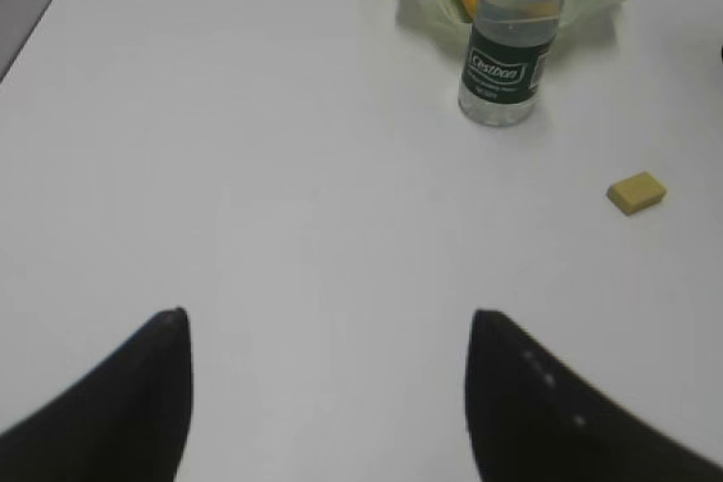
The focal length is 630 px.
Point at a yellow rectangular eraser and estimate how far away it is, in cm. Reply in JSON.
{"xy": [641, 190], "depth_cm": 43.4}
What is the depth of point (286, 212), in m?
0.440
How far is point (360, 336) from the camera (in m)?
0.376
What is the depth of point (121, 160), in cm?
47.4
